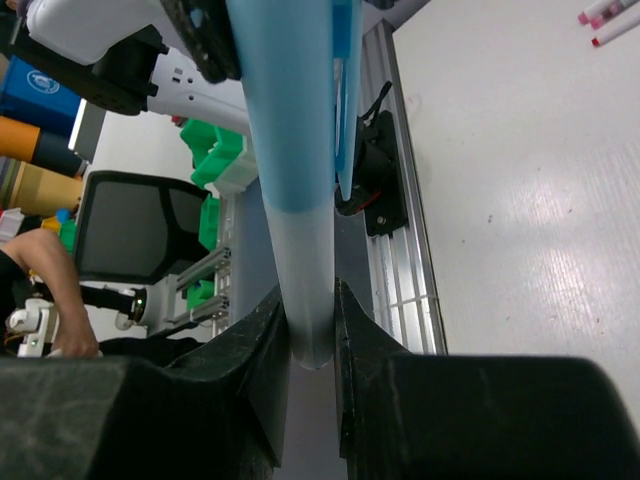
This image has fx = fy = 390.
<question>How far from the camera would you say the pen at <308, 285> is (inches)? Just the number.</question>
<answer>3.9</answer>
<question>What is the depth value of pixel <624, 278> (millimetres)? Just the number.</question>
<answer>343</answer>
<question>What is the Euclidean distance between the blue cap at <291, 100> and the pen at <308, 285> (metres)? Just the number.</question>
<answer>0.050</answer>
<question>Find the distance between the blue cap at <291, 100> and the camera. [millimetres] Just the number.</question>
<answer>62</answer>
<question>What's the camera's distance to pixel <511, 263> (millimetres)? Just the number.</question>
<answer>422</answer>
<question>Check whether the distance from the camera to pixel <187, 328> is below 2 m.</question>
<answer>yep</answer>
